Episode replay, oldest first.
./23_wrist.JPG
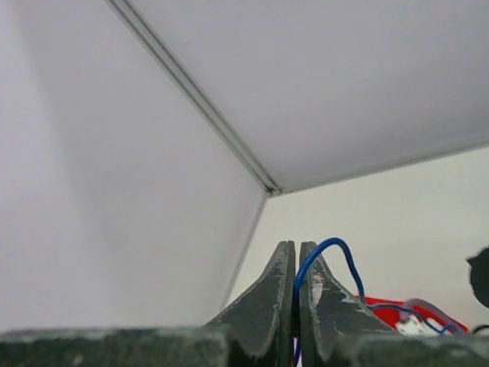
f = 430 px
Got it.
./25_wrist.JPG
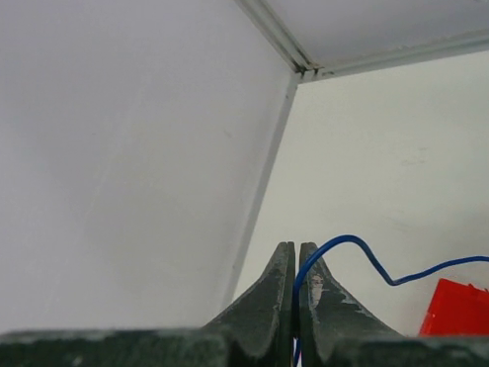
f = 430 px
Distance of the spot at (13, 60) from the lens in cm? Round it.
Approx. 47 centimeters.
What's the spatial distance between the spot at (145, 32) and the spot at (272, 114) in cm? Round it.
Approx. 26 centimeters.
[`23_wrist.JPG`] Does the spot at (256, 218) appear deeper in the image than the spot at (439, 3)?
Yes.
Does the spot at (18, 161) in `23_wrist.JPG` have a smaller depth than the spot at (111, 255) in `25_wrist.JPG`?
No.
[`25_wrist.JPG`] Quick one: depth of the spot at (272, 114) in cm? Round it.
Approx. 76 centimeters.
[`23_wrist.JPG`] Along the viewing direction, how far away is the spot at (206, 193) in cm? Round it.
Approx. 98 centimeters.
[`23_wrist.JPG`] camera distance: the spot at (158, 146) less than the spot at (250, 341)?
No.
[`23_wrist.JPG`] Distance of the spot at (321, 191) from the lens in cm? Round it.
Approx. 97 centimeters.
